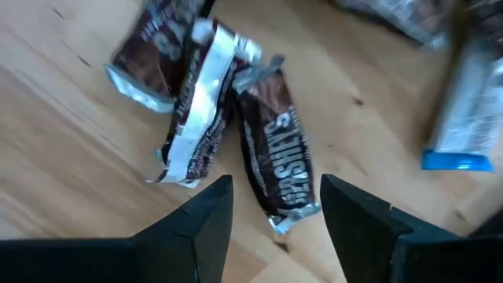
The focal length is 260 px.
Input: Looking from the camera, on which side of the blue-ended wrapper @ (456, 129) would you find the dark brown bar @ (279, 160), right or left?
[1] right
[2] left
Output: 2
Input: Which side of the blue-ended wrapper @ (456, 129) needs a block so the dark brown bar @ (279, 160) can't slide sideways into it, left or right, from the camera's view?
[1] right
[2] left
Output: 2
